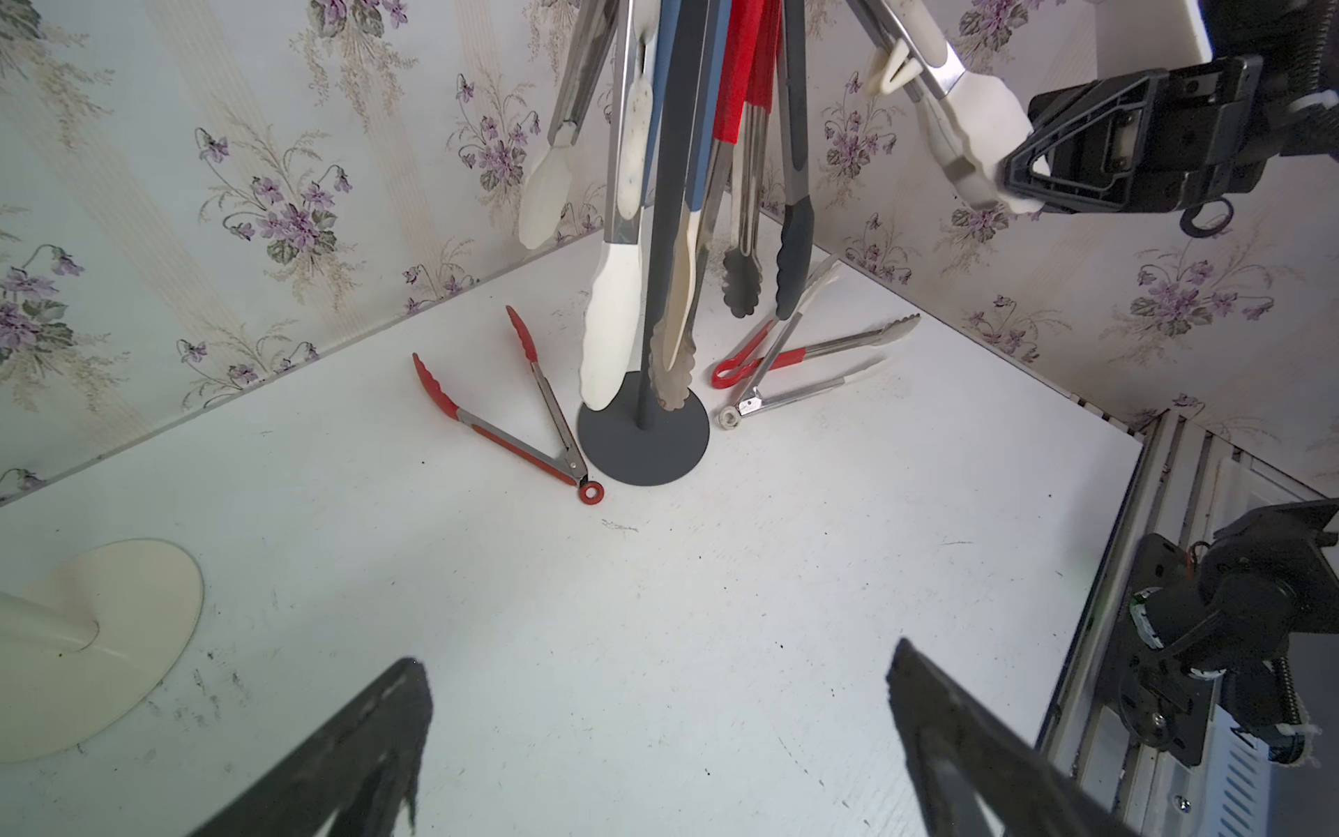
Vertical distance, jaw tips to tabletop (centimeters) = 29.8
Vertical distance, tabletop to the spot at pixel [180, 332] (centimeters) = 5.7
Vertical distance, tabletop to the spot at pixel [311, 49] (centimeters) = 23.7
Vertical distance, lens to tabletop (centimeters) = 40.4
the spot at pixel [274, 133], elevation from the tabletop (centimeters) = 18.6
